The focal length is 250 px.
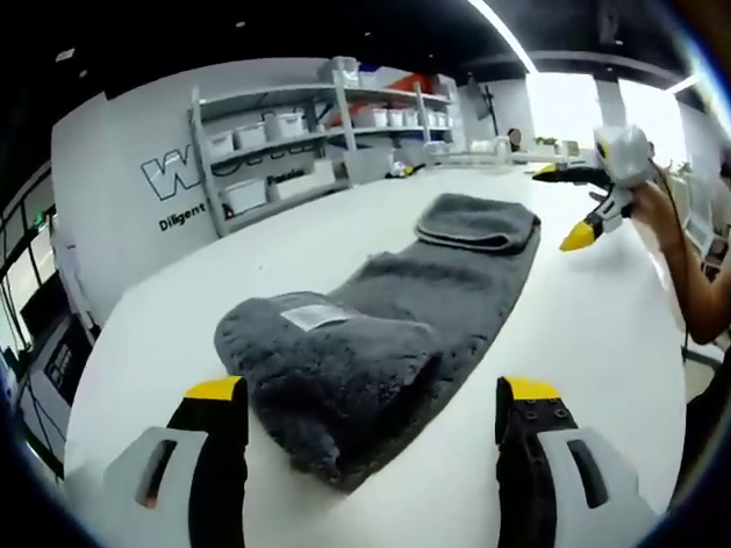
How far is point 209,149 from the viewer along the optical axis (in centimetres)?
162.4

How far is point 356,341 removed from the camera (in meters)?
0.140

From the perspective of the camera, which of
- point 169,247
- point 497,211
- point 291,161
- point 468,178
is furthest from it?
point 291,161

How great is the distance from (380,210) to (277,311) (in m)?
0.507

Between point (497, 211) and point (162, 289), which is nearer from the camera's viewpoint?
point (497, 211)

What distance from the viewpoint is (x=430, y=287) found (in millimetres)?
246

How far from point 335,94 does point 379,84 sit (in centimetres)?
144.3

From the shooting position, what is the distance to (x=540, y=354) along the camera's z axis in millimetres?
142

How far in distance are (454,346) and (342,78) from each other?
3.044m

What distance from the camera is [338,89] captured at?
209.8 centimetres

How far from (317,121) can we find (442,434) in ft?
10.955

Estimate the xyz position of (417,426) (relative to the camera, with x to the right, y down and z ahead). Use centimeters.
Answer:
(3.0, 8.9, 12.2)

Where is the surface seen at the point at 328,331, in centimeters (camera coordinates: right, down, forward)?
(-2.3, 3.6, 15.1)

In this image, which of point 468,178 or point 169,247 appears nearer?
point 468,178

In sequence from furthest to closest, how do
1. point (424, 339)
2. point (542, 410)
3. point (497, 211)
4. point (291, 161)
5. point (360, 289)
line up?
point (291, 161)
point (497, 211)
point (360, 289)
point (424, 339)
point (542, 410)

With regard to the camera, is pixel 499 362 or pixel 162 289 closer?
pixel 499 362

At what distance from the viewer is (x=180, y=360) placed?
8.67 inches

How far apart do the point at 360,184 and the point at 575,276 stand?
2.266 metres

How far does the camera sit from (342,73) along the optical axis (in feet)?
6.998

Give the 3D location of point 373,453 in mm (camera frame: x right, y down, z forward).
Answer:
(4, 97, 108)

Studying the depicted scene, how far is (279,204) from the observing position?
2.174 meters

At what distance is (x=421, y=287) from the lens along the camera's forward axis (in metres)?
0.249

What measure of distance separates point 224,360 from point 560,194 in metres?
0.821
